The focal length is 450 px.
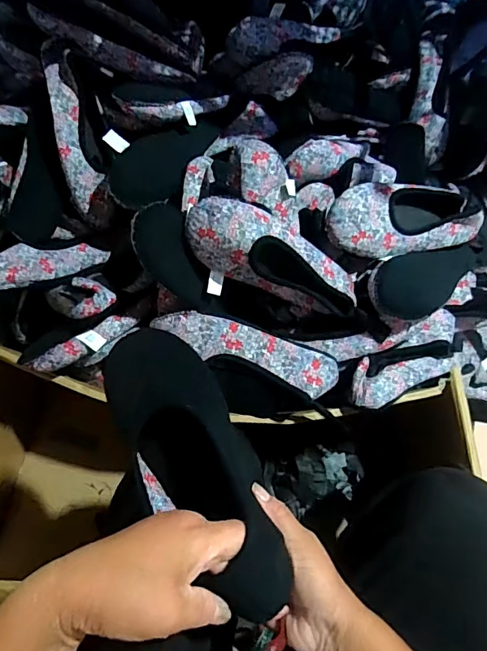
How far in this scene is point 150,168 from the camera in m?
0.641

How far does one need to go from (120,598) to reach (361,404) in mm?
422

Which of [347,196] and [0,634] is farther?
[347,196]

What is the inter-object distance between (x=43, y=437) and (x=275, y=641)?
63.0 cm

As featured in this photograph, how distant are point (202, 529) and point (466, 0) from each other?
107.4 cm

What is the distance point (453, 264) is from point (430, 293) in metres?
0.102

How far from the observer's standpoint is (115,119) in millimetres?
695

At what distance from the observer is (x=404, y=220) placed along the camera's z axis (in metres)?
0.641

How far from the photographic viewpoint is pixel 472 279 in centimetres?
79.4

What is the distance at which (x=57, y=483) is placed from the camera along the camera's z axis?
0.836m

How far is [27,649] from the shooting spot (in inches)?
10.45

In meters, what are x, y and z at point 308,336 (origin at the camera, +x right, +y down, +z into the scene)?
(0.093, 0.016, 0.651)

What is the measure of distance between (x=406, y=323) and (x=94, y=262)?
46.3 centimetres

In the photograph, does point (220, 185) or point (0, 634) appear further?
point (220, 185)

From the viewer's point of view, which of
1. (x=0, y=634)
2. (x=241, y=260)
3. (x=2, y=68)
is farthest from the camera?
(x=2, y=68)

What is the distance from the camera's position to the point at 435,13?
0.886m

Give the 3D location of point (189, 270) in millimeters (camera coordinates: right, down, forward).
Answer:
(-71, -73, 600)

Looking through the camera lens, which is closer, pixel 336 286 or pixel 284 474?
pixel 336 286

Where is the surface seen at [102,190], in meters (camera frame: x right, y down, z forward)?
(-0.211, -0.203, 0.681)

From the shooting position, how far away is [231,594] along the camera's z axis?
1.079 ft

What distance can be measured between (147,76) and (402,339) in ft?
1.921

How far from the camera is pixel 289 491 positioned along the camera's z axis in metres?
0.773

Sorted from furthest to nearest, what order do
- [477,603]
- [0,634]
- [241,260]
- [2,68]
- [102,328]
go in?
[2,68]
[102,328]
[241,260]
[477,603]
[0,634]
